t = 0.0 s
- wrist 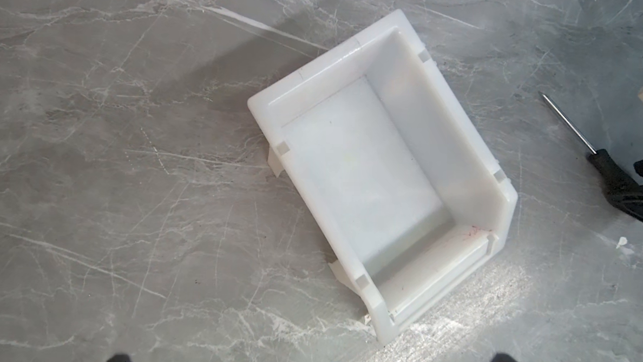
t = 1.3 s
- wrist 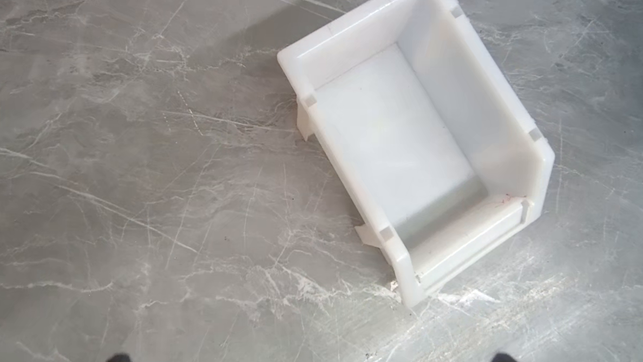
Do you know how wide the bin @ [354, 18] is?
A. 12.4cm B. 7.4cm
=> A.
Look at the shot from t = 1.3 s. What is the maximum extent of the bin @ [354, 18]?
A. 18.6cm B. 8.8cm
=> A.
